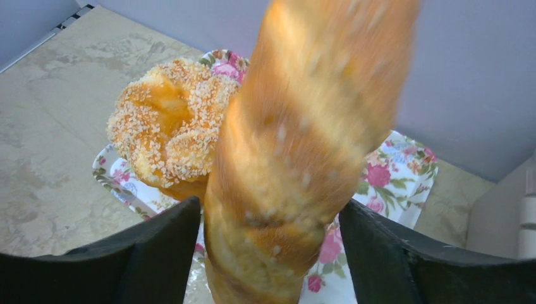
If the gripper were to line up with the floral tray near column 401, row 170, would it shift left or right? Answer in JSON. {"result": "right"}
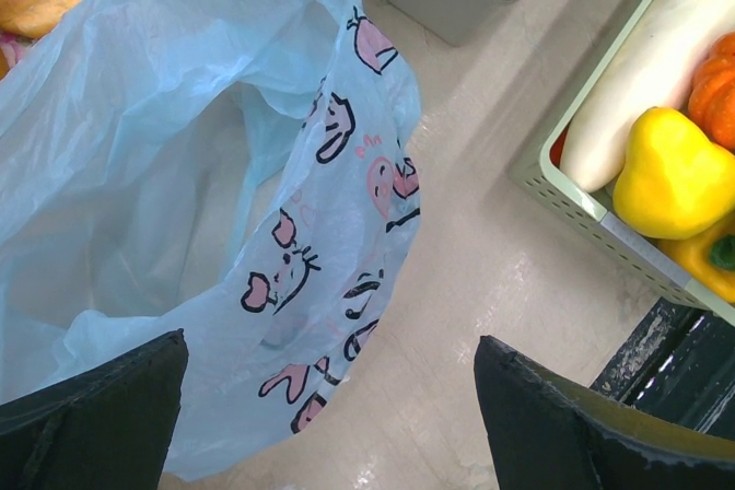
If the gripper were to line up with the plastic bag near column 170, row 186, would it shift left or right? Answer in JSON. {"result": "left"}
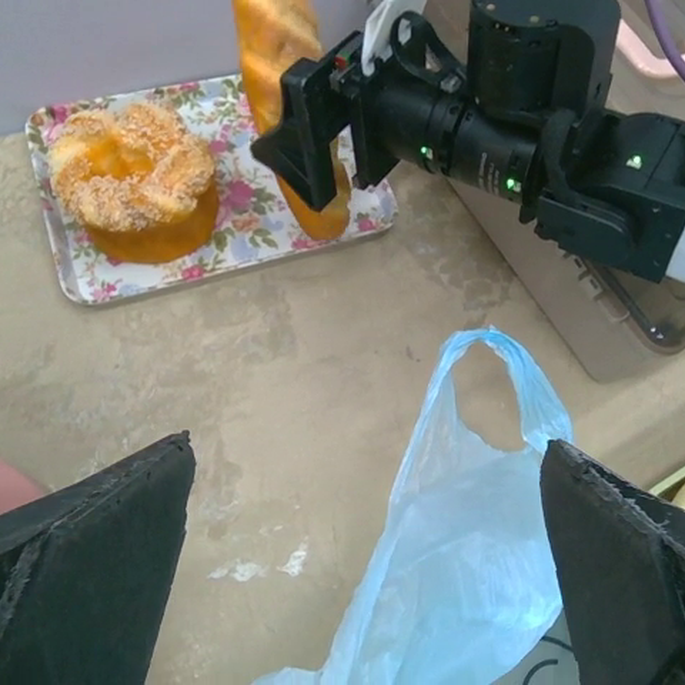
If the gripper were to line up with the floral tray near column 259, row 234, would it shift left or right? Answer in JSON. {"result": "left"}
